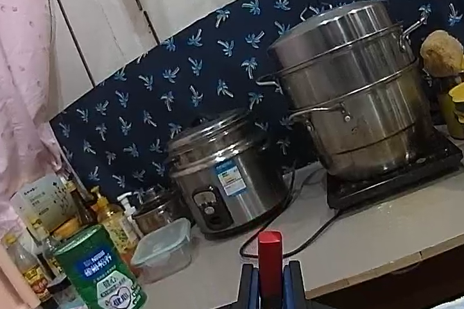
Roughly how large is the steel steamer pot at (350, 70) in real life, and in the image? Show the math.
Actual size ≈ 32.3 cm
Edge pixels: (336, 8), (390, 170)
Apparent size = √((390 - 336)² + (170 - 8)²) = 171 px
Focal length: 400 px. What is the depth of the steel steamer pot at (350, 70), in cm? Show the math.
Depth = focal length · actual size / apparent size = 400 · 32.3 / 171 = 75.6 cm
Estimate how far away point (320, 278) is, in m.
0.60
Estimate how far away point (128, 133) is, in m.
1.20
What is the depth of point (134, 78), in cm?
112.9
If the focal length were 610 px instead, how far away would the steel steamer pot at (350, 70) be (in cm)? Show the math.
Depth = focal length · actual size / apparent size = 610 · 32.3 / 171 = 115.2 cm
